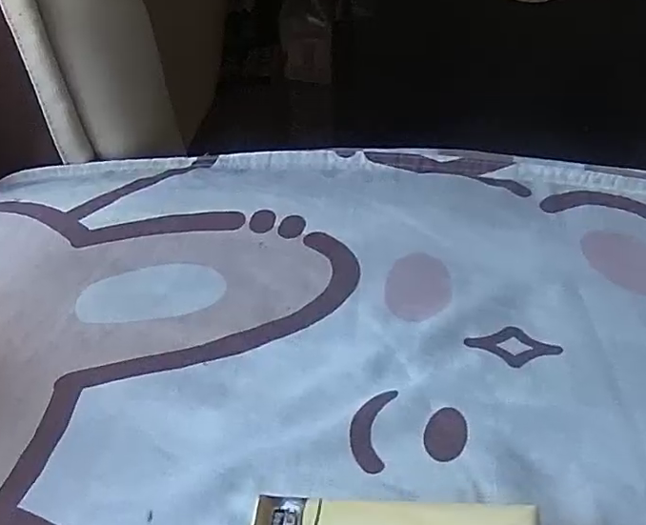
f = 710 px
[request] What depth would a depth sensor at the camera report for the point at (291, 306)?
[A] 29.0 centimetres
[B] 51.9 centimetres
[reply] A
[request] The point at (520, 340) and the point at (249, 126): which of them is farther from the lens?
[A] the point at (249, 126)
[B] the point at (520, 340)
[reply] A
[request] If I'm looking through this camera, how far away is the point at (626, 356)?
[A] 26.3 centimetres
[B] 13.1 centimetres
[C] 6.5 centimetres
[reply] A
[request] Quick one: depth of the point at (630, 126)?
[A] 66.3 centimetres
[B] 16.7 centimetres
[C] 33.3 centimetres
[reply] A
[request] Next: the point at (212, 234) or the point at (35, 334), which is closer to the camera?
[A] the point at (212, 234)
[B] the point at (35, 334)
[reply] B
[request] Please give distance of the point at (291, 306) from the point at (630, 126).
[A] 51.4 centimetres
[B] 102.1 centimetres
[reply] A
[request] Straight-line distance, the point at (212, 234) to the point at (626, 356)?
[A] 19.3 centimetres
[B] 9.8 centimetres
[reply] A
